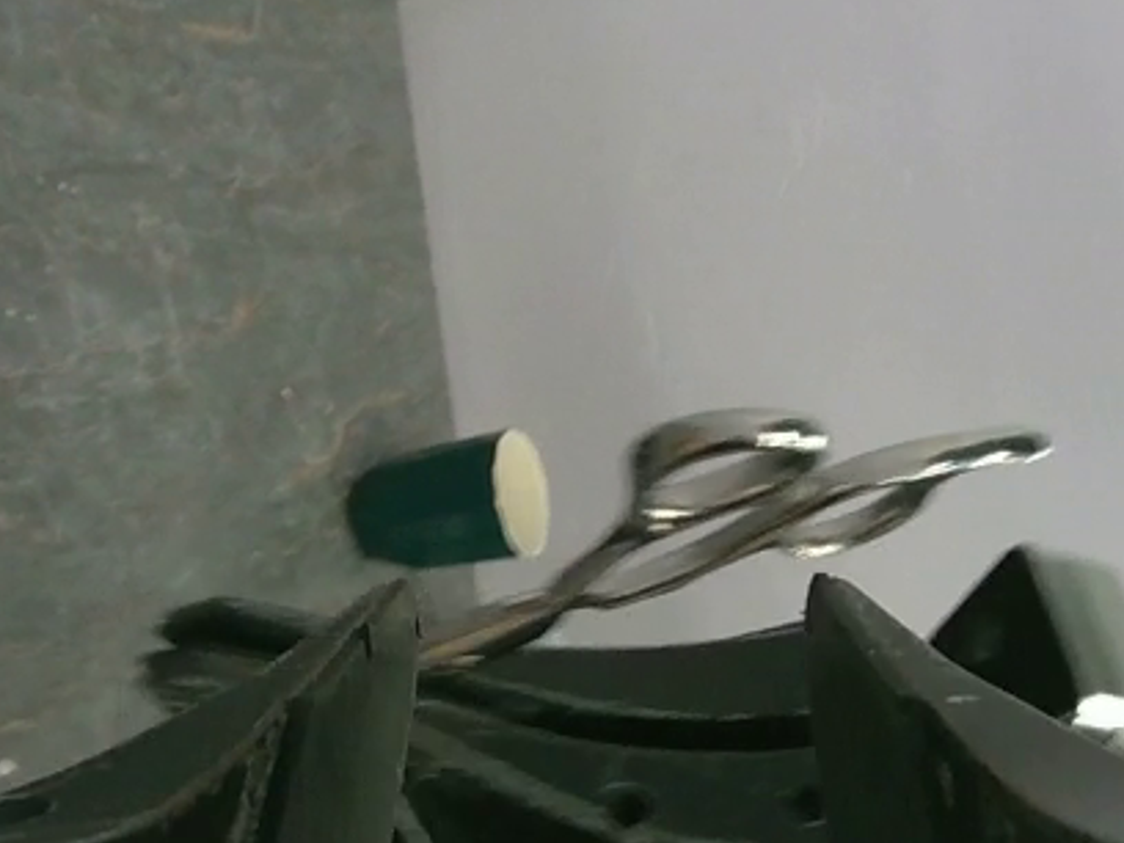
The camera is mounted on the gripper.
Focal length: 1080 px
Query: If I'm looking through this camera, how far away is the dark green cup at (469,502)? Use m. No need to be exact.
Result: 0.67 m.
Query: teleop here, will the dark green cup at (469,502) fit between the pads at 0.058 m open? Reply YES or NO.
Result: NO.
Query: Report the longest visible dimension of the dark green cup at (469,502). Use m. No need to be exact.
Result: 0.13 m.
